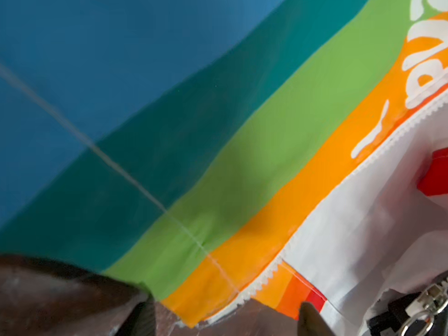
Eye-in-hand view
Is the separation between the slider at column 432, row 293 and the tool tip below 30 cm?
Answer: yes
